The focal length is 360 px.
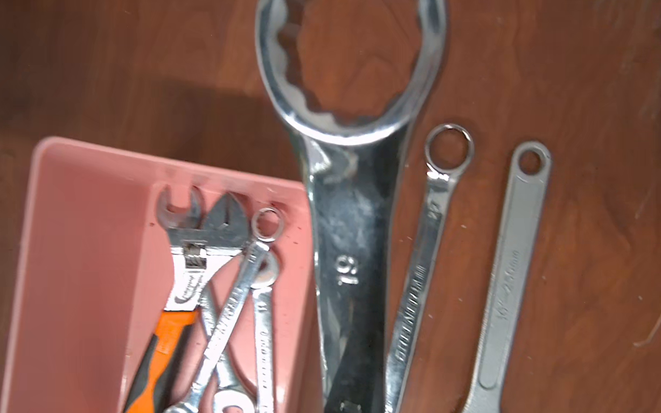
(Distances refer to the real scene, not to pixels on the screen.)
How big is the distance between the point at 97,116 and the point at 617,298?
1.311 ft

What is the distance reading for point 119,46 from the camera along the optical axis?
300 mm

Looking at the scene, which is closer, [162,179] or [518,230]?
[518,230]

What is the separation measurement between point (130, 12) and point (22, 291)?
0.655 ft

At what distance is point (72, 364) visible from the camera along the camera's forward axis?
246mm

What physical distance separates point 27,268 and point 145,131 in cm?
12.1

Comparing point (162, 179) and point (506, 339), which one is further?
point (162, 179)

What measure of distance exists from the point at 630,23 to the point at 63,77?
1.350 ft

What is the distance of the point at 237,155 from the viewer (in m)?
0.280

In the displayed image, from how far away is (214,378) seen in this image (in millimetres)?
270

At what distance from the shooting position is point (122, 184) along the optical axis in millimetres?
264

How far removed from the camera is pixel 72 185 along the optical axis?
0.749ft

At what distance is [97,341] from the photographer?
10.33 inches

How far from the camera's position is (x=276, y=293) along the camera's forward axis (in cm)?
26.6

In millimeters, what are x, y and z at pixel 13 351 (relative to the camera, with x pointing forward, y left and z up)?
(207, 171, -75)

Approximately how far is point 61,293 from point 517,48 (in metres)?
0.330

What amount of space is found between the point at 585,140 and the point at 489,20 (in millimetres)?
103

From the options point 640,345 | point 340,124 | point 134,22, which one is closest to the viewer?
point 340,124

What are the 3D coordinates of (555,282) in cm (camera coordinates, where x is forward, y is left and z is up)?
(23.7, -15.9, -5.0)

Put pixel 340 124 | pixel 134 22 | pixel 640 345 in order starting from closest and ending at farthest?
1. pixel 340 124
2. pixel 640 345
3. pixel 134 22

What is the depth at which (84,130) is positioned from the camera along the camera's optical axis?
30.1 centimetres

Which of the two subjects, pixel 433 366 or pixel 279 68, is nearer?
pixel 279 68

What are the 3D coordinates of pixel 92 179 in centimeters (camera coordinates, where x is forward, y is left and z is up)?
(24.1, 14.4, 1.4)
